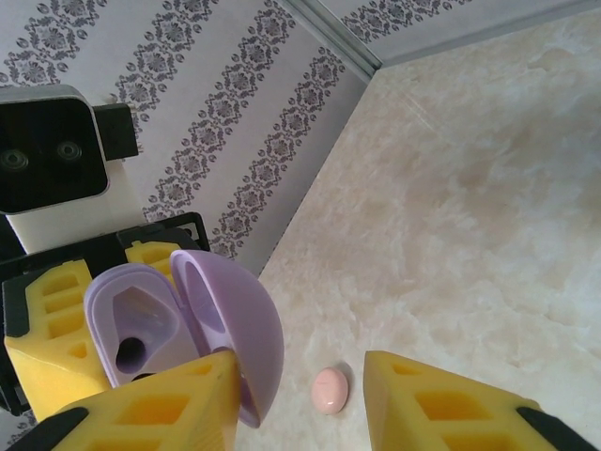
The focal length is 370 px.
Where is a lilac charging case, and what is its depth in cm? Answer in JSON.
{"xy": [151, 328], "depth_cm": 9.9}
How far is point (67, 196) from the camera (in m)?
0.151
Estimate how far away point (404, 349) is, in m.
0.370
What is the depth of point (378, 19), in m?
0.636
